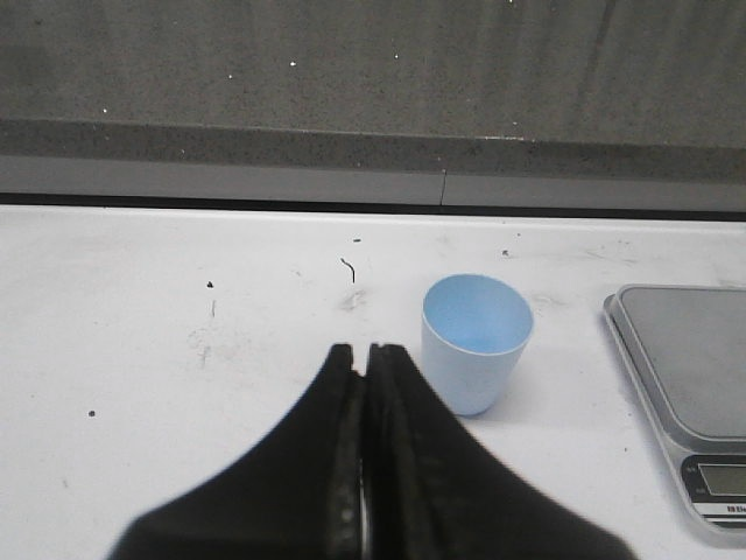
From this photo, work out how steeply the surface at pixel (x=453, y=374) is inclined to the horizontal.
83 deg
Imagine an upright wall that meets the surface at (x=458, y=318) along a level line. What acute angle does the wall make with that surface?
8 deg
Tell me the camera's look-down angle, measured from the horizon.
43 deg
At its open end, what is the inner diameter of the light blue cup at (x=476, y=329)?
72 mm
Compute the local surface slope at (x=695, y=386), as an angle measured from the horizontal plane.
3 deg
